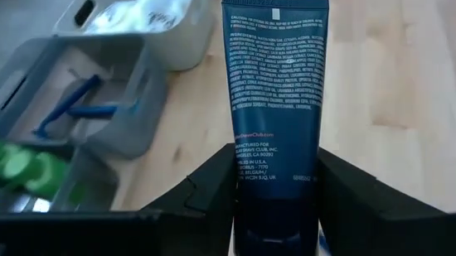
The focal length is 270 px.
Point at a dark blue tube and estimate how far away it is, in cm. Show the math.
Position in the image: (275, 82)
Opposite edges: (233, 124), (319, 128)
Size in pixels = √((319 - 233)² + (128 - 124)²) = 86 px
Real size ≈ 2.9 cm
Depth = focal length × real size / size in pixels = 270 × 2.9 / 86 = 9.1 cm
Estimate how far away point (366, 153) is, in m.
0.269
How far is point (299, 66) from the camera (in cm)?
9.2
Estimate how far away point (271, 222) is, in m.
0.086
